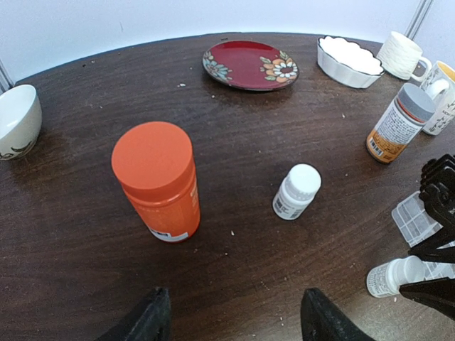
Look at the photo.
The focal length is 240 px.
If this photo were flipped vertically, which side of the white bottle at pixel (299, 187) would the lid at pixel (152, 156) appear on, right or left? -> left
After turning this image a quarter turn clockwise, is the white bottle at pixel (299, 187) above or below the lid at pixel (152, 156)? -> below
